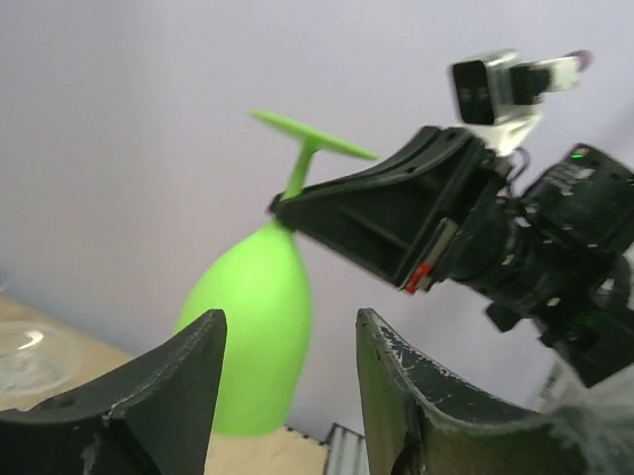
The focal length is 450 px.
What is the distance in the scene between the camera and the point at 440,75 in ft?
1.969

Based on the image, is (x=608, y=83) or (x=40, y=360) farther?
(x=40, y=360)

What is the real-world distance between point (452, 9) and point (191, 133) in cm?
40.1

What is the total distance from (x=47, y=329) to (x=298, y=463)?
46.9cm

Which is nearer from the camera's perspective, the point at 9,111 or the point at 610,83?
the point at 610,83

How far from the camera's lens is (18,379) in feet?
2.058

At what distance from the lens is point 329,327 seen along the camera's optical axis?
2.334 ft

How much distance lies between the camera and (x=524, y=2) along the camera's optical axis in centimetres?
57.1

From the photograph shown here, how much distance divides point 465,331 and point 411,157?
0.482m

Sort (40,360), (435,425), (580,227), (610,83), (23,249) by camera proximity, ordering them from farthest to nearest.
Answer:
(23,249), (40,360), (610,83), (580,227), (435,425)

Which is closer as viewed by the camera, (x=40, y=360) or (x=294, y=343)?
(x=294, y=343)

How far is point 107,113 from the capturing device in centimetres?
67.8

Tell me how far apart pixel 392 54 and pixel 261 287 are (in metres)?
0.480

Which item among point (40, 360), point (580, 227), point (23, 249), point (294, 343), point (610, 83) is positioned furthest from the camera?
point (23, 249)

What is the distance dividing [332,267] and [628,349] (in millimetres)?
422

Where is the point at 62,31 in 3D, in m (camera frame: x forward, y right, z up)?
(0.654, -0.378, 0.305)

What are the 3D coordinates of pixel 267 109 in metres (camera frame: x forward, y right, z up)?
(0.637, -0.070, 0.183)

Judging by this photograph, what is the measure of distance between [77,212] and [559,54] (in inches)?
29.84

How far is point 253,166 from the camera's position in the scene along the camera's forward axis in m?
0.664

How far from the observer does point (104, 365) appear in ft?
2.330

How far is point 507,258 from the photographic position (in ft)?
0.912

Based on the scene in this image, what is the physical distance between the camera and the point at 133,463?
6.9 centimetres

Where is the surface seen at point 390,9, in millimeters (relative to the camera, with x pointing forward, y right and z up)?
(589, 97, 302)
